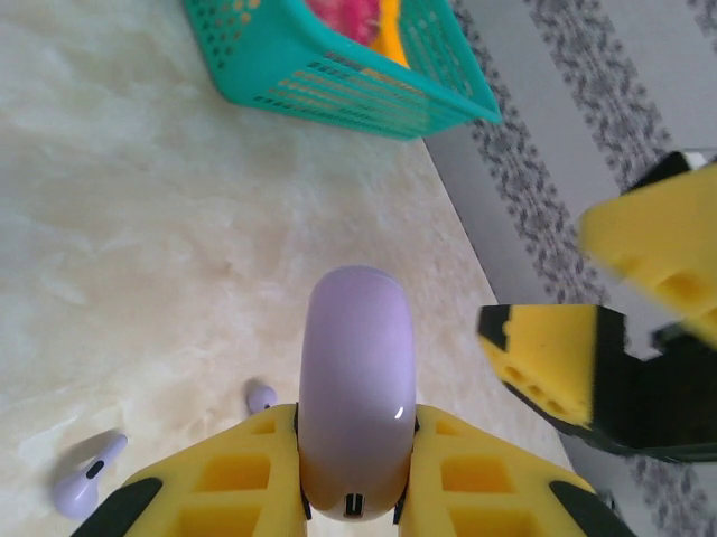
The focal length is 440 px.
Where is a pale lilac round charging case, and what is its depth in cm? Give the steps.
Pixel: (356, 386)
Edge pixels: (300, 390), (415, 396)
Size in the image = √((415 - 300)² + (396 - 390)²) = 115 px
Actual size ≈ 2.0 cm
Depth = focal length × actual size / size in the image = 440 × 2.0 / 115 = 7.7 cm
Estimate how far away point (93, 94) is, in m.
0.240
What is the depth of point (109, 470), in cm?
17.7
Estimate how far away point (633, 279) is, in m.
0.121
